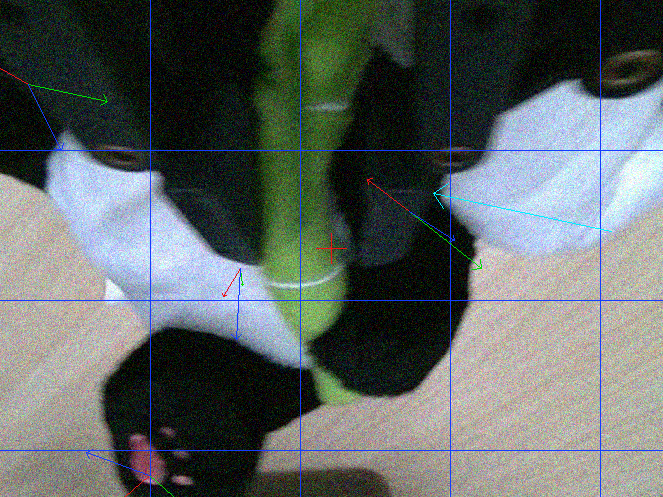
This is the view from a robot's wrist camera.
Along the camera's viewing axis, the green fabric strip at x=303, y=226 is 9.5 centimeters out.
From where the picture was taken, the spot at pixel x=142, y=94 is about 6.4 centimeters away.
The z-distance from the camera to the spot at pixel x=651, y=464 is 32.7 centimeters.
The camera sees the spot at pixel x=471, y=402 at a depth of 29.1 centimeters.
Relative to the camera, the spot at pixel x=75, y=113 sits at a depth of 6.2 centimeters.
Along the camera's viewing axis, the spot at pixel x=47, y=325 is 26.2 centimeters out.
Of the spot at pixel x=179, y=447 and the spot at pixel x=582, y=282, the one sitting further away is the spot at pixel x=582, y=282.
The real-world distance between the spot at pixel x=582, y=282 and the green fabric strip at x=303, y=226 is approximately 20.7 centimeters.
